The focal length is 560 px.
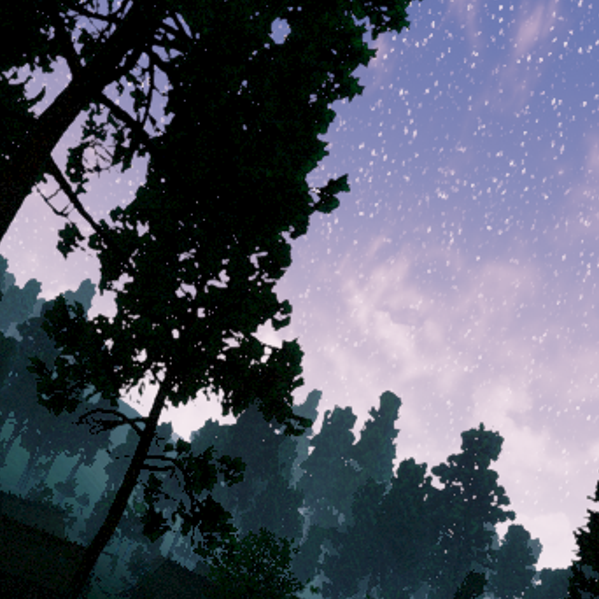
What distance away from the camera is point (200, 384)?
17.5 m

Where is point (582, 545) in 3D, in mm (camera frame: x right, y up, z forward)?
(17686, -16064, 38043)

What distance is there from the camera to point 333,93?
14.1 metres

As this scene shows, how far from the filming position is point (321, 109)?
625 inches

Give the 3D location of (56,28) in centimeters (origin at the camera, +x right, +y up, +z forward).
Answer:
(-645, 699, 1477)

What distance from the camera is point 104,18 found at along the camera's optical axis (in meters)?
18.1

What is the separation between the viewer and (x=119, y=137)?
22828 millimetres

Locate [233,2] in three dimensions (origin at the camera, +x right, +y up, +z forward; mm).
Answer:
(-2227, 8761, 18106)

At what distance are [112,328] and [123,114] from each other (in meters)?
7.91

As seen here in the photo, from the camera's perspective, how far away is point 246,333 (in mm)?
19386

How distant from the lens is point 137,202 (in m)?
21.6

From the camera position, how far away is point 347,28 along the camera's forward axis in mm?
13474

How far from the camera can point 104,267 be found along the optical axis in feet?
67.5
